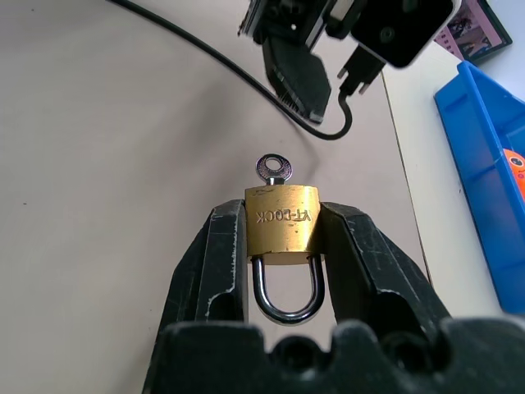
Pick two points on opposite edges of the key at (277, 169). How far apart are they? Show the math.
Real size ≈ 1.3 cm
Edges: (256, 169), (292, 169)
Size in pixels = 292 - 256 = 36 px
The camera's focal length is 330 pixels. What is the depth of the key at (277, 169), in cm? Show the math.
Depth = focal length * real size / size in pixels = 330 * 1.3 / 36 = 11.9 cm
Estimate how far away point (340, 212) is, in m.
0.091
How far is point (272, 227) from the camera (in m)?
0.094
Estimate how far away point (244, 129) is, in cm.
27.0
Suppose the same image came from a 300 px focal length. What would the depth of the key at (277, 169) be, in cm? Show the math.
Depth = focal length * real size / size in pixels = 300 * 1.3 / 36 = 10.8 cm
